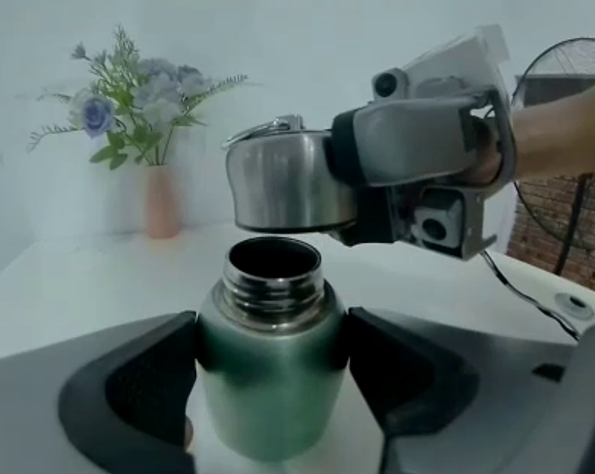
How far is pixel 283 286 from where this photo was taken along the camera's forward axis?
8.6 cm

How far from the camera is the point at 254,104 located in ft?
1.318

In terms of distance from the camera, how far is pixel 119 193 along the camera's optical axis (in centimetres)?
32.8

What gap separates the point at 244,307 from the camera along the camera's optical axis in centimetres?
9.0

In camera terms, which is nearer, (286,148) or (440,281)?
(286,148)

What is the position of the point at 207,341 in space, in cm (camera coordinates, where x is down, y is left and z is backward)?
(4.8, 3.9, -9.7)

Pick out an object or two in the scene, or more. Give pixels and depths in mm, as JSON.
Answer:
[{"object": "steel lid", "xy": [286, 181], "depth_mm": 57}, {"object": "bottle", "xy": [264, 412], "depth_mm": 99}]

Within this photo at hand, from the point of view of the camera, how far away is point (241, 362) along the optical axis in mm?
91

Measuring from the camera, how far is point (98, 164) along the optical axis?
0.955 feet

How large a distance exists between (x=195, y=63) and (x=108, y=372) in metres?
0.462

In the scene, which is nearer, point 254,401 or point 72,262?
point 254,401

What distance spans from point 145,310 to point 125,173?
257 mm

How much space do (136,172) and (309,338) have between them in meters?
0.397

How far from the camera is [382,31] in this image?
49.4 centimetres

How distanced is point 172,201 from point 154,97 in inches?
7.57

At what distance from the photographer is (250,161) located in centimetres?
5.7

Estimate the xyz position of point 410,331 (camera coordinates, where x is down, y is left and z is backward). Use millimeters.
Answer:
(38, -44, -86)

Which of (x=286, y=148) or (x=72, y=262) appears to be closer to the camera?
(x=286, y=148)
